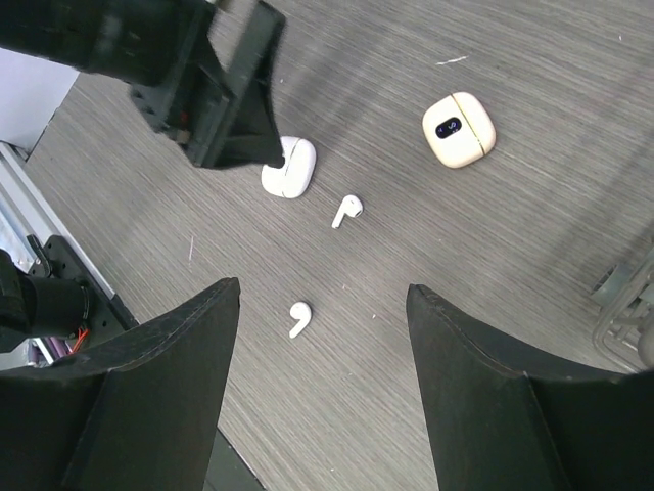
depth from camera for pixel (566,239)
Answer: In this image, the depth of pixel (566,239) is roughly 27.0 cm.
farther from camera: pixel (638,453) than pixel (281,282)?
Answer: no
What's the distance to pixel (616,248) from the camera position?
Answer: From where the picture was taken, pixel (616,248) is about 25.8 cm away.
Relative to the camera, is pixel (13,185) farther off than pixel (230,46)?
Answer: yes
From the camera, how far is pixel (191,174)?
Answer: From the viewpoint of this photo, pixel (191,174) is 41.4 cm away.
need distance pixel (191,174) to pixel (13,185)
Answer: As the crow flies, pixel (191,174) to pixel (13,185) is 31.4 cm.
